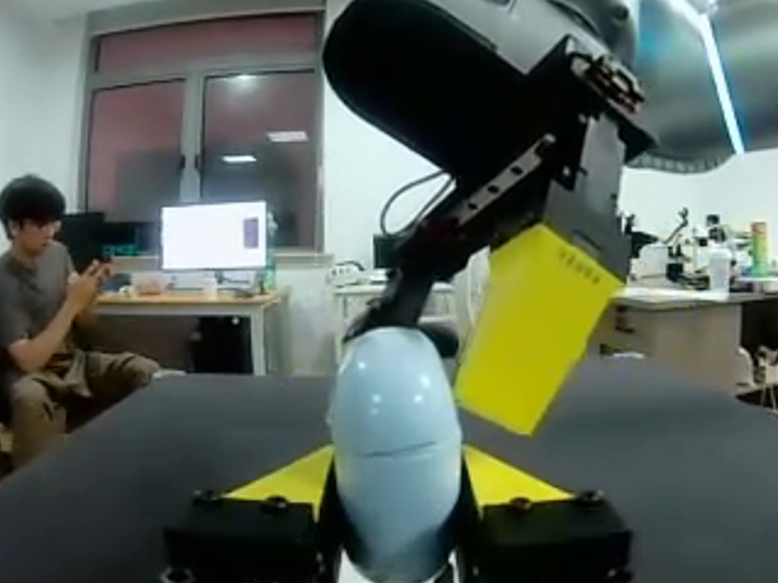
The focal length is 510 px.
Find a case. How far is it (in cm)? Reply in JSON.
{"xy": [396, 454], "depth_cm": 9.2}
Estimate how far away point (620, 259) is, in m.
0.11
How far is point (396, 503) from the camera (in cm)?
9.2
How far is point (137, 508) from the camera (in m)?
0.28
